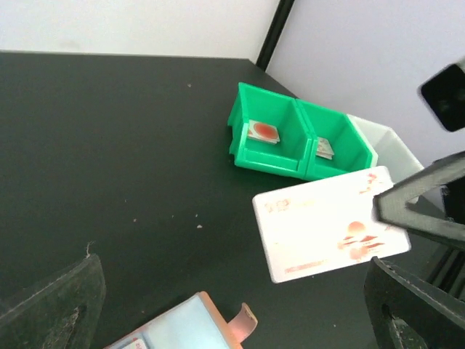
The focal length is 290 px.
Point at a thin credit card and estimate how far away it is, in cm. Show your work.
Position in the image: (318, 225)
Endpoints: (261, 240), (373, 213)
Apparent span = √((373 − 261)² + (240 − 213)²) = 115 px
True span ≈ 7.0 cm
Distance from the camera = focal length × true span ÷ apparent span = 290 × 7.0 ÷ 115 = 17.7 cm
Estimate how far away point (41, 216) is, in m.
0.309
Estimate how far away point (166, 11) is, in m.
0.647
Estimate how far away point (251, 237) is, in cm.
38.1
